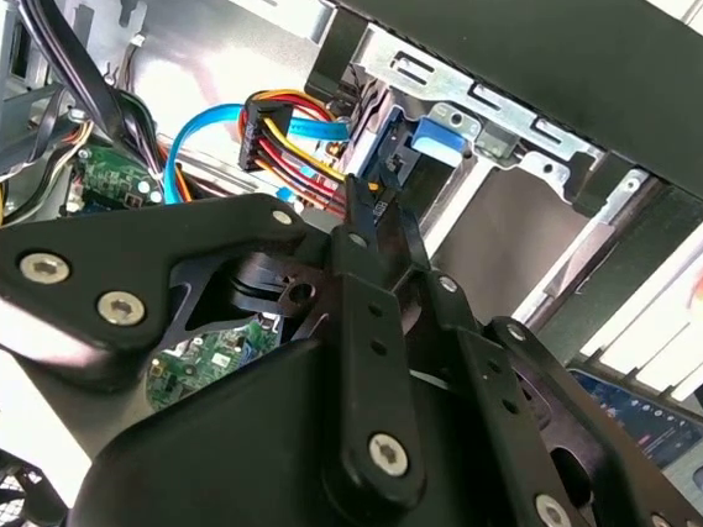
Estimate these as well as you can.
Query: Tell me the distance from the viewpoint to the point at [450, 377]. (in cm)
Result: 9.7
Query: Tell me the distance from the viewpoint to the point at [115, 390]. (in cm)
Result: 6.9
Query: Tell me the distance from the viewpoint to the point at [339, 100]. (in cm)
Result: 27.6
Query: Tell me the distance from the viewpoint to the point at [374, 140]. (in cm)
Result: 17.1
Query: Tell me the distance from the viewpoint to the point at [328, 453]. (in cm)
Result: 6.6
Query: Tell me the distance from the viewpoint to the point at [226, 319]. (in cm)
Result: 10.9
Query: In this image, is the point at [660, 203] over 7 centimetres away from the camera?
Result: Yes.
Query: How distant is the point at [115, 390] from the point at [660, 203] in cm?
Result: 15.9
